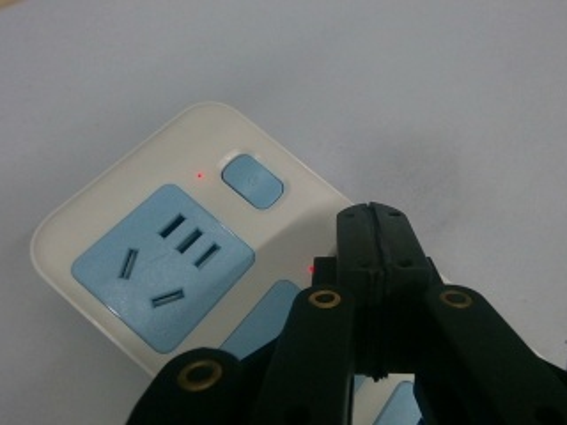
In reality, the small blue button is 1.2 cm wide.
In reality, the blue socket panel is 3.4 cm wide.
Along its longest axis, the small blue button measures 1.8 cm.
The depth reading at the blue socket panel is 10.1 cm.
